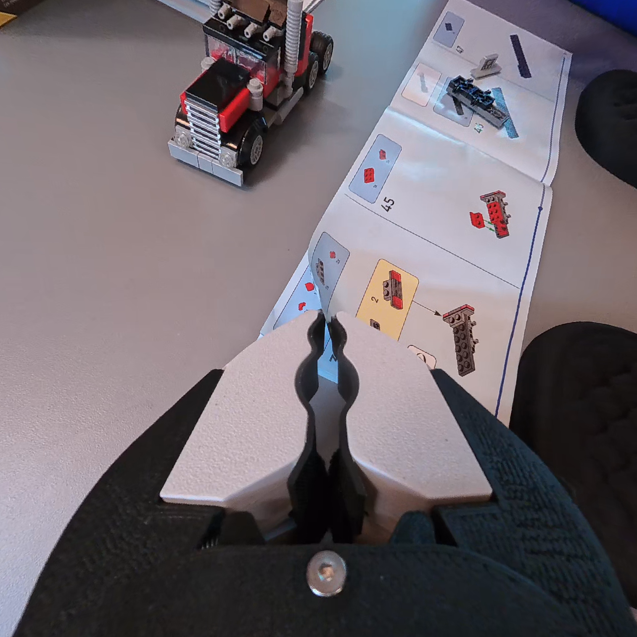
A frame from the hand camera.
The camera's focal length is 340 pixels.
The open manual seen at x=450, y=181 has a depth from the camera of 22 centimetres.
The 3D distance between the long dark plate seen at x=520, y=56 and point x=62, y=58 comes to 35 centimetres.
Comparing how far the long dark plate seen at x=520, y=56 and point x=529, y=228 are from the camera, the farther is the long dark plate seen at x=520, y=56.
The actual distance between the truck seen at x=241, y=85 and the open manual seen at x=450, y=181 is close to 13 centimetres.
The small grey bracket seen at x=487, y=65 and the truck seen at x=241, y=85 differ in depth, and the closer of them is the truck.
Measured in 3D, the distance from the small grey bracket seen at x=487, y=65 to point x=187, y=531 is 37 centimetres.
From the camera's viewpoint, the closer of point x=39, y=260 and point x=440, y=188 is point x=39, y=260.
